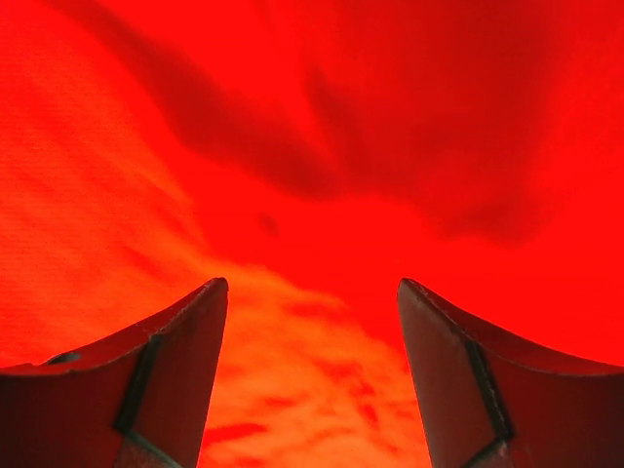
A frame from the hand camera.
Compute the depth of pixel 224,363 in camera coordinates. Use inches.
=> Roughly 9.4 inches
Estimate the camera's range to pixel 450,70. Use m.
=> Roughly 0.131 meters
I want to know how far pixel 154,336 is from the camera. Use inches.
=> Roughly 3.5 inches
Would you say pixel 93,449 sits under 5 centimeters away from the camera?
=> No
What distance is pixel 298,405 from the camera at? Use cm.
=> Roughly 24.7 centimeters
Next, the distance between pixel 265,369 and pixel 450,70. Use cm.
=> Roughly 19.0 centimeters
